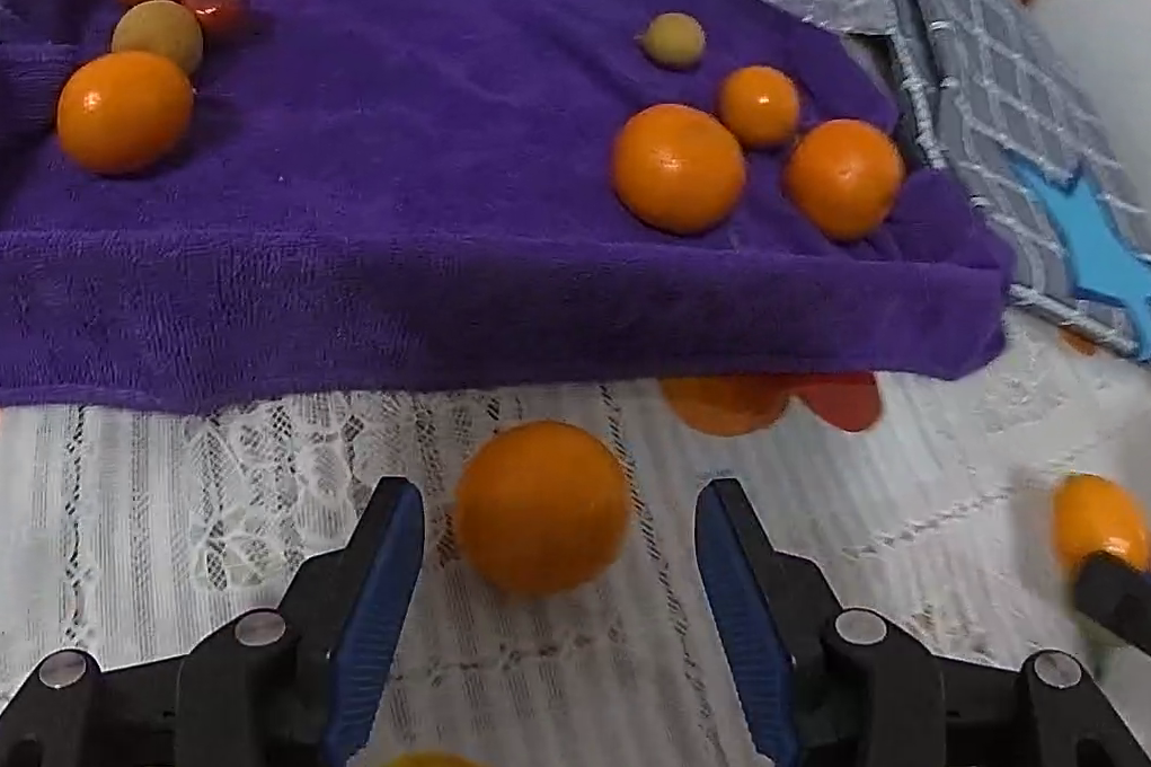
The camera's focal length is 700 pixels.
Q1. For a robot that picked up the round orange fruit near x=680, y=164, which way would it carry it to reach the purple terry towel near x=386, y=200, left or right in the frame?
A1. Left

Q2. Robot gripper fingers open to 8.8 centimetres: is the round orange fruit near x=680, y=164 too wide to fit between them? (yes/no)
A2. No

